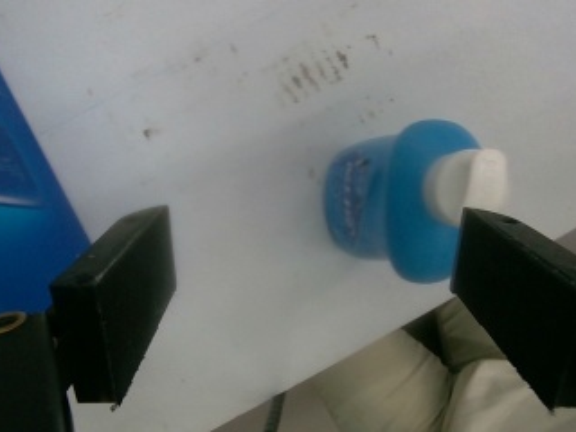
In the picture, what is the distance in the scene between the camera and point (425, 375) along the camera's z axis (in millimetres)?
507

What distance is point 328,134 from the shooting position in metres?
0.345

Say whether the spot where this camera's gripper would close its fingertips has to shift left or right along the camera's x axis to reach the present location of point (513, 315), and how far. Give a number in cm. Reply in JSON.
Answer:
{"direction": "right", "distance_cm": 4.3}

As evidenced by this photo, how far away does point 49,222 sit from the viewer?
272 millimetres

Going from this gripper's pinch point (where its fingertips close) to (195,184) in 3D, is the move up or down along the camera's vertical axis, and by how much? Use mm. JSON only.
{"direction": "up", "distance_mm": 35}

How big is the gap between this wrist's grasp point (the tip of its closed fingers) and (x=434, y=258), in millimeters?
99

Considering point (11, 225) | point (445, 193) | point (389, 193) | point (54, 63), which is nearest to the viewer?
point (445, 193)

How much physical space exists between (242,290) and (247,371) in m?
0.073

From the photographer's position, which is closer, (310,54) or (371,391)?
(310,54)

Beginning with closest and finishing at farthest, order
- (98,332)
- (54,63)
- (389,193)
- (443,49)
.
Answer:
1. (98,332)
2. (389,193)
3. (54,63)
4. (443,49)

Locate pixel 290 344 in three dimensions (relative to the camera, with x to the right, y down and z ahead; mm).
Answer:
(2, 115, 349)

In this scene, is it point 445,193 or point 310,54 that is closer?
point 445,193

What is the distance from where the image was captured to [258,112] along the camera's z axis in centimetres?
33.7

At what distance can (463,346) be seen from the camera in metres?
0.529

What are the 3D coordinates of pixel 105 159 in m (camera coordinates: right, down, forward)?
(-0.154, -0.048, 0.323)

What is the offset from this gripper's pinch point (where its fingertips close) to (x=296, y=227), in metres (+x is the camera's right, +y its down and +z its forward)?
(0.001, 0.003, 0.232)

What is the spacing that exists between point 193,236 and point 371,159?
0.573 ft

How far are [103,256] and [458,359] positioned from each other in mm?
562

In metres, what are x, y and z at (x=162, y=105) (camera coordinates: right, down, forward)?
(-0.106, -0.094, 0.327)

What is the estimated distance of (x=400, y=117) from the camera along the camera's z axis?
352 millimetres

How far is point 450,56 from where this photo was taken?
0.355m

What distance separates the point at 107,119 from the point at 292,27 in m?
0.176

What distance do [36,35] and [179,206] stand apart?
182 millimetres

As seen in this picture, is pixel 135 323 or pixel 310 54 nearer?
pixel 135 323

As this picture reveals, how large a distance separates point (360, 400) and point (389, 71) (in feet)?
1.241

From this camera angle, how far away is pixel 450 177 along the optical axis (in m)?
0.160

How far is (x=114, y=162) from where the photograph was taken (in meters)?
0.324
